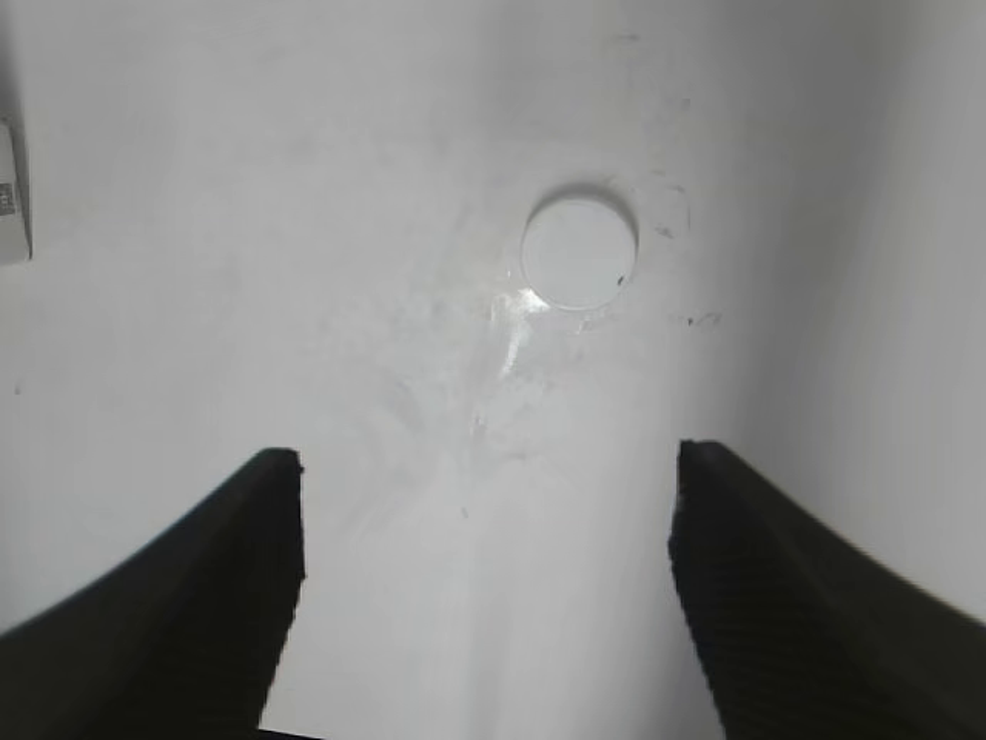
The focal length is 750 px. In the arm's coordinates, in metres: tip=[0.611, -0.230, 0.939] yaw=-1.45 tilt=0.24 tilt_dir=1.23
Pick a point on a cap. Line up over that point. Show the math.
Cap: pixel (580, 255)
Spot straight below the gripper: (572, 285)
Error right in the image ≈ 0.001 m
Error up in the image ≈ 0.011 m
Image right, in the arm's axes = (cos(yaw), sin(yaw)) = (cos(-1.45), sin(-1.45)) = (0.121, -0.993)
Image up, in the arm's axes = (-sin(yaw), cos(yaw)) = (0.993, 0.121)
Move = error right × image right + error up × image up = 0.001 × (0.121, -0.993) + 0.011 × (0.993, 0.121) = (0.011, 0.000) m
New position = tip + move = (0.611, -0.230) + (0.011, 0.000) = (0.622, -0.230) m
Length of the move = √(0.011² + 0.000²) = 0.011 m
Lined up to begin with (within 0.02 m)? 0.011 < 0.02, so yes
